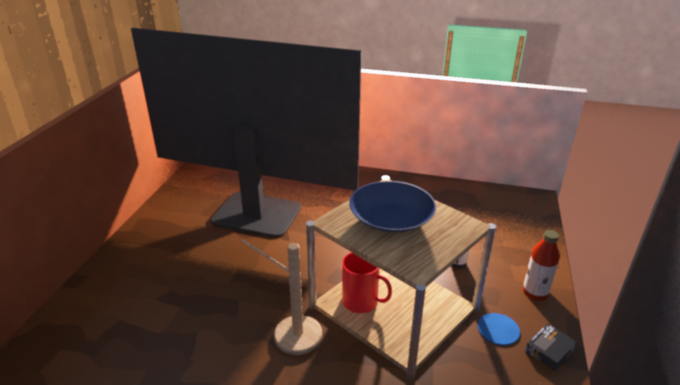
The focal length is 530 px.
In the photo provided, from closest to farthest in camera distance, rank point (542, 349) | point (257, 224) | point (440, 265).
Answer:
point (440, 265) → point (542, 349) → point (257, 224)

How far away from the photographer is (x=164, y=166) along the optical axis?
163.9 centimetres

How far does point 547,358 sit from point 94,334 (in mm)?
940

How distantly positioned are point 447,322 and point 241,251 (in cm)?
54.9

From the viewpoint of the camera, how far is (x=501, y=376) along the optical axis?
1046 millimetres

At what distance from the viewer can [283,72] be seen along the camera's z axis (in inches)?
48.94

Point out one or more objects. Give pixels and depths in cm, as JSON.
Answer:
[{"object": "monitor", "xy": [253, 115], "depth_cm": 133.1}, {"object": "bowl", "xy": [392, 206], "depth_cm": 112.1}, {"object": "bottle", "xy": [542, 267], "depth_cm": 117.3}, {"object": "box", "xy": [551, 346], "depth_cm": 107.7}]

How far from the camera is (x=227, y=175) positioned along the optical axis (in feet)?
5.538

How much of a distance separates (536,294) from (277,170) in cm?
70.2

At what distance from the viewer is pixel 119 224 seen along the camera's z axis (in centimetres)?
144.9

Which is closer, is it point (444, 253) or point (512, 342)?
point (444, 253)

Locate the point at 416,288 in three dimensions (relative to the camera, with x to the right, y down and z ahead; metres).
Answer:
(0.132, 0.166, 0.918)

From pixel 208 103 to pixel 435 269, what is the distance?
737mm

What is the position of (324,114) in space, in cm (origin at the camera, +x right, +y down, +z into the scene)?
(-3.7, -18.7, 126.9)

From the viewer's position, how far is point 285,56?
122.1 cm

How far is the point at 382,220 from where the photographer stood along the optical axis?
1.077 meters

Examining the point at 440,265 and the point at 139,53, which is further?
the point at 139,53

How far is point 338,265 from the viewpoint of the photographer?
1325mm
